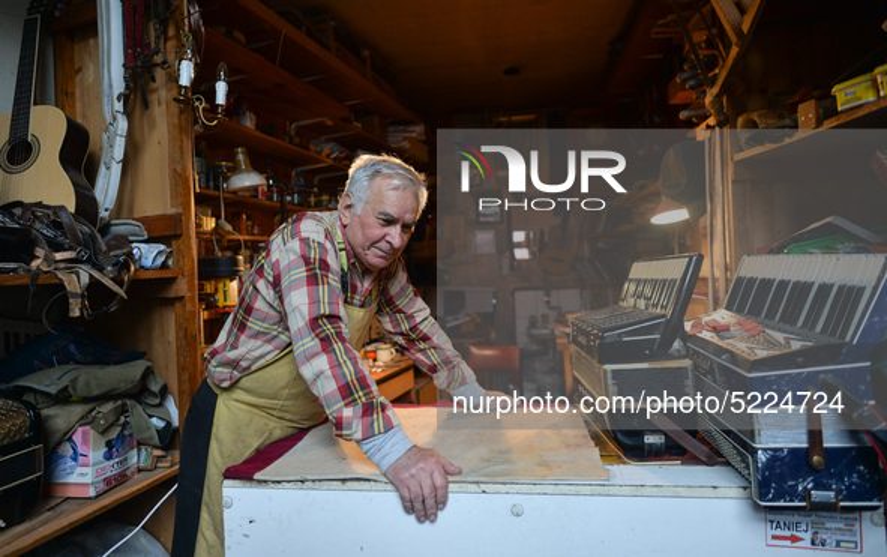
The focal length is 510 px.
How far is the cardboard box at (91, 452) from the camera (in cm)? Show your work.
Edge pixels: (46, 462), (137, 462)
Physical size ≈ 29.3 cm
Size in the image = 137 - 46 = 91 px
Depth = focal length · physical size / size in the image = 510 · 29.3 / 91 = 164.2 cm
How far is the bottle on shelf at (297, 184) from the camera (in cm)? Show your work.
Edge pixels: (300, 167), (299, 206)
Physical size ≈ 28.2 cm
Size in the image = √((300 - 299)² + (206 - 167)²) = 39 px
Depth = focal length · physical size / size in the image = 510 · 28.2 / 39 = 368.8 cm
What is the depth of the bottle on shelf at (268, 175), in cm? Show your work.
Edge pixels: (268, 159), (268, 199)
Physical size ≈ 25.8 cm
Size in the image = 199 - 159 = 40 px
Depth = focal length · physical size / size in the image = 510 · 25.8 / 40 = 328.9 cm
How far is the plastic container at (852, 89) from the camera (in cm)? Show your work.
Edge pixels: (835, 99), (876, 84)
Physical size ≈ 9.1 cm
Size in the image = √((876 - 835)² + (99 - 84)²) = 44 px
Depth = focal length · physical size / size in the image = 510 · 9.1 / 44 = 105.5 cm
